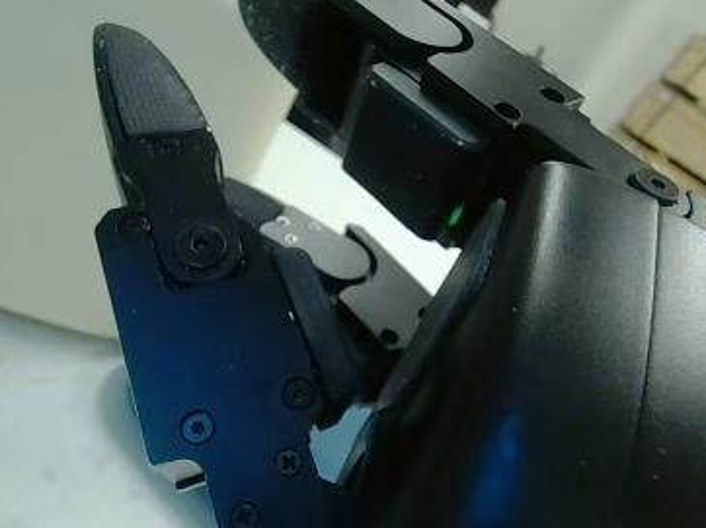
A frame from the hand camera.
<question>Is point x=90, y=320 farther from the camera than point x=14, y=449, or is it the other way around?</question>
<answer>Of the two, point x=90, y=320 and point x=14, y=449, the farther is point x=90, y=320.</answer>
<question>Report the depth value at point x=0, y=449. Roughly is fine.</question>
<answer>Along the camera's viewing axis, point x=0, y=449 is 225mm out.</answer>
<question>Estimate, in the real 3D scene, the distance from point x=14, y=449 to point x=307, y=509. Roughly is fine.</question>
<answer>The distance of point x=14, y=449 from point x=307, y=509 is about 206mm.</answer>
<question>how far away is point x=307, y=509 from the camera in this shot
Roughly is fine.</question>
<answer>The z-distance from the camera to point x=307, y=509 is 73mm.</answer>
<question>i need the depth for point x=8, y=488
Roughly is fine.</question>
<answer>Point x=8, y=488 has a depth from the camera of 215mm.</answer>
